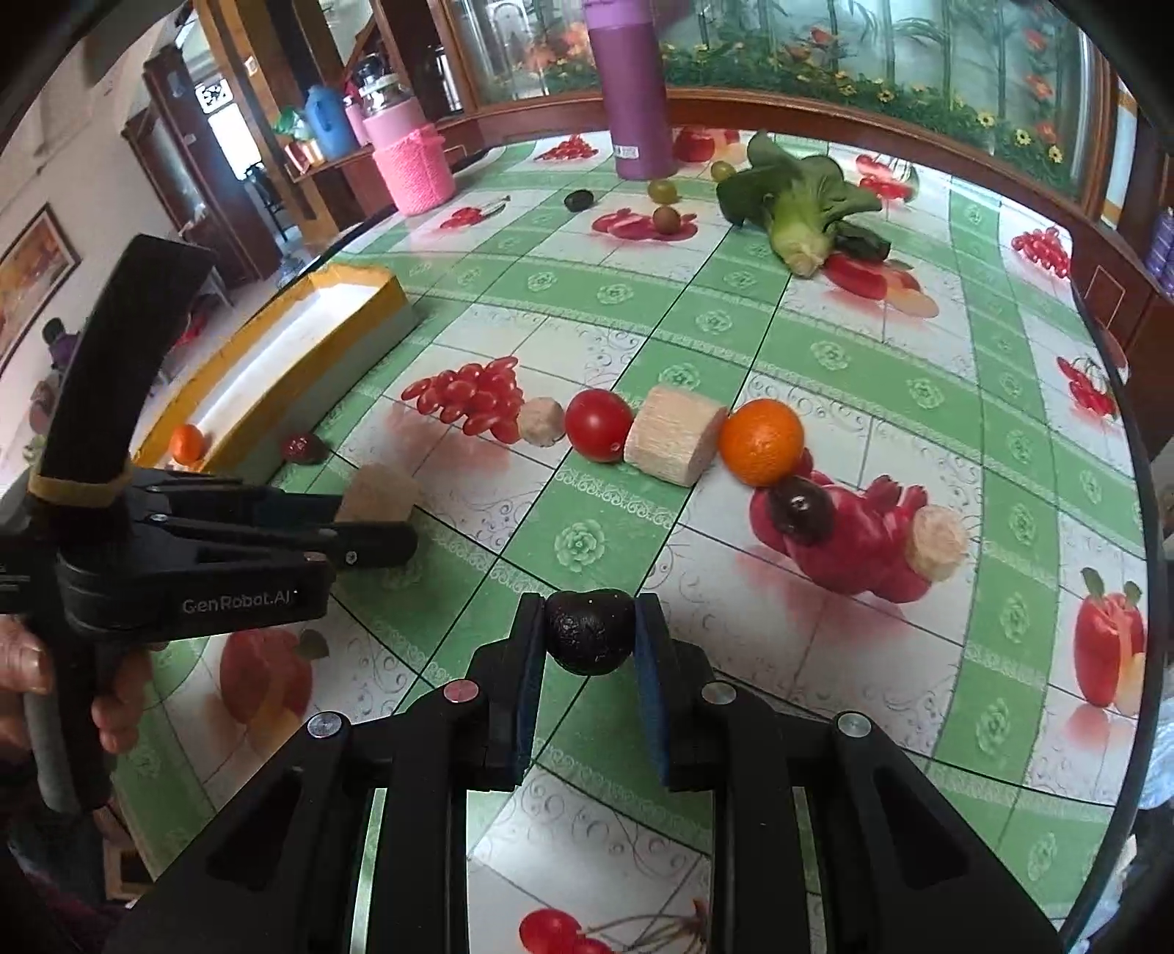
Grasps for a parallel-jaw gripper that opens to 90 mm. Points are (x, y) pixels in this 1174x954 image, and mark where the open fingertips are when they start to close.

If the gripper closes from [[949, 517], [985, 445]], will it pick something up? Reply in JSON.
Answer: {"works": false, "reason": "misses"}

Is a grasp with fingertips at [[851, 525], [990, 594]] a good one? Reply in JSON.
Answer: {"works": true}

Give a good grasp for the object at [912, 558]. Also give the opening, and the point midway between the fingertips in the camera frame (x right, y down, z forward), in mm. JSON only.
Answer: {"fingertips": [[894, 500], [963, 594]], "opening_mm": 51, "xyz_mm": [141, 23, 143]}

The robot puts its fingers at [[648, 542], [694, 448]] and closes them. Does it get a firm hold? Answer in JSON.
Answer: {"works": false, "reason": "finger_hits_object"}

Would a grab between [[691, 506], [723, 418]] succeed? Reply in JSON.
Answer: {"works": true}

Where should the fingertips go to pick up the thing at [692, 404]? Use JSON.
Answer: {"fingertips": [[666, 536], [729, 395]]}

